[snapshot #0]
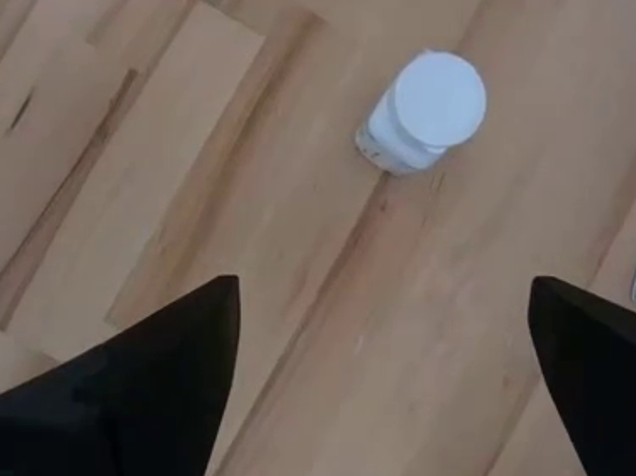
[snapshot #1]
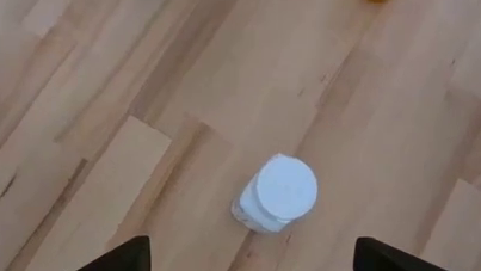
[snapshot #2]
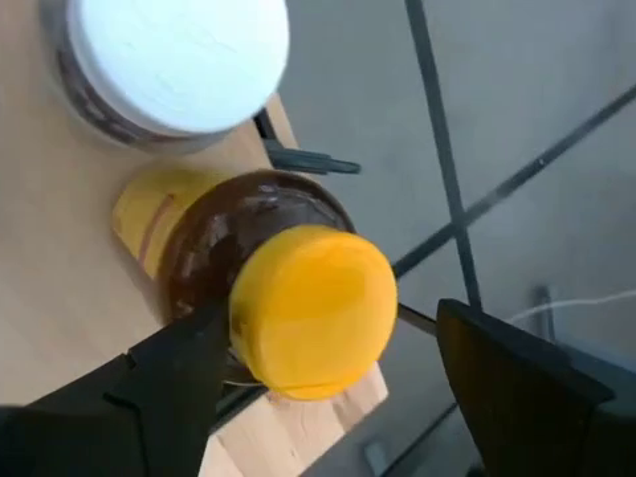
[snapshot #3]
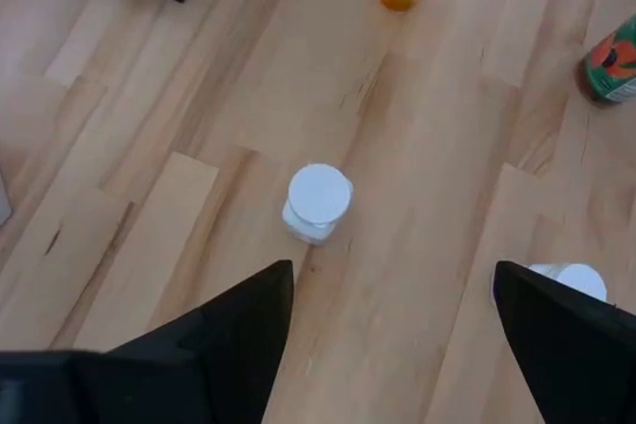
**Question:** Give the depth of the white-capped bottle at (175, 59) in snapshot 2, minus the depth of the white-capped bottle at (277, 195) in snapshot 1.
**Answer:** -14.2 centimetres.

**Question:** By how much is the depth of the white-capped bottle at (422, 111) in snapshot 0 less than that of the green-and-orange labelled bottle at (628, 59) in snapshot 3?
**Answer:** 10.1 centimetres.

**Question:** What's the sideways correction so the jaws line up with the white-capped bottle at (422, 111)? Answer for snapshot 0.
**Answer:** Right 2.2 centimetres.

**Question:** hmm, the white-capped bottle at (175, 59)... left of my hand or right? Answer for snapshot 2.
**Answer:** Left.

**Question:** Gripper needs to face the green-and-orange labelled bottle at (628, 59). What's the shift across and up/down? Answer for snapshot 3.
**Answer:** Right 21.6 centimetres; up 7.1 centimetres.

